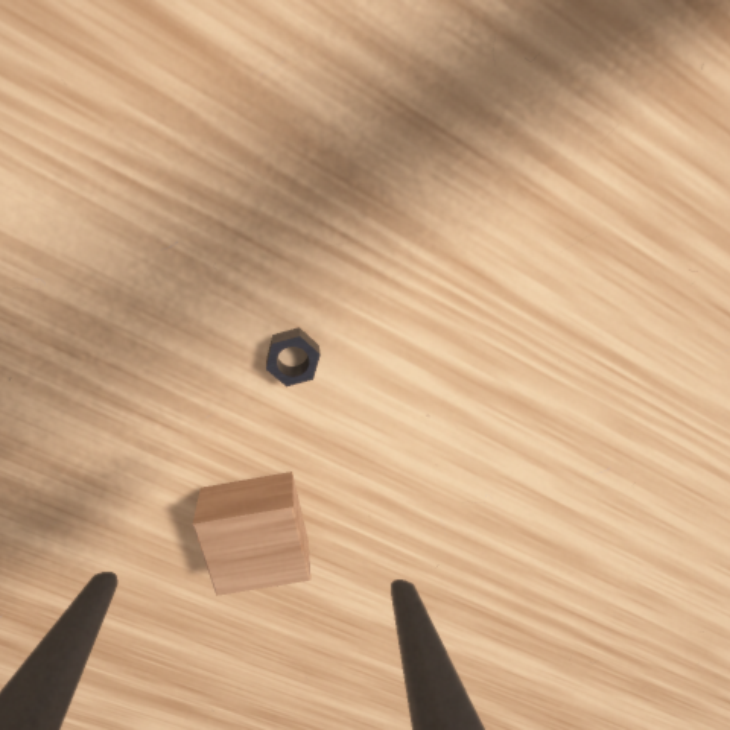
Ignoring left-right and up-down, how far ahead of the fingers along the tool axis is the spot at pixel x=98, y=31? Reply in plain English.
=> I'd say 11.9 centimeters.
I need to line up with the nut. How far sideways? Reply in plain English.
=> About 0.6 centimeters right, I think.
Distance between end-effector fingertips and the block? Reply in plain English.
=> Estimated at 12.3 centimeters.
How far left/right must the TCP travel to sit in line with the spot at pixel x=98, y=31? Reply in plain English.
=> It's 5.8 centimeters left.
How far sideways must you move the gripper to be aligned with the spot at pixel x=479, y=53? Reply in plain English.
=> Roughly 6.6 centimeters right for the spot at pixel x=479, y=53.
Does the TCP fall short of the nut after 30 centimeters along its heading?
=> nope
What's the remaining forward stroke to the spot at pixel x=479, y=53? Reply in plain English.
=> The spot at pixel x=479, y=53: 12.5 centimeters.
